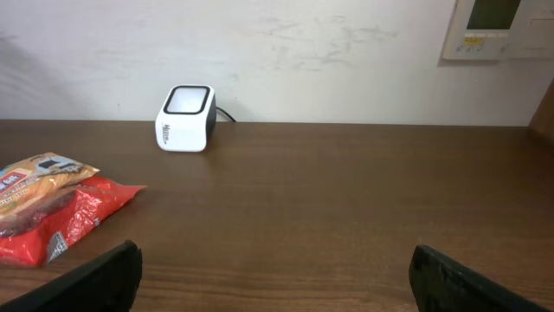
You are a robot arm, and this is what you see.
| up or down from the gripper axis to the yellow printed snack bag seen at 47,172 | down |
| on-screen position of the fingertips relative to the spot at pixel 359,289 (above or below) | above |
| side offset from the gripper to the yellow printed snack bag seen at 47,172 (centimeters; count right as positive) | -30.3 |
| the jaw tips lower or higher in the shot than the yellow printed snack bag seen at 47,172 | lower |
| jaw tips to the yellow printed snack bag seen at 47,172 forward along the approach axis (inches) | 9.9 |
